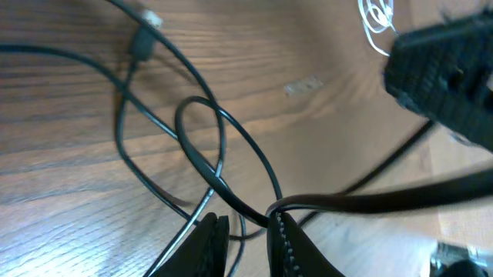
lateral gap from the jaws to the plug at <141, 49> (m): 0.077 to the left
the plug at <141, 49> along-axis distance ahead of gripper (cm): 11.9
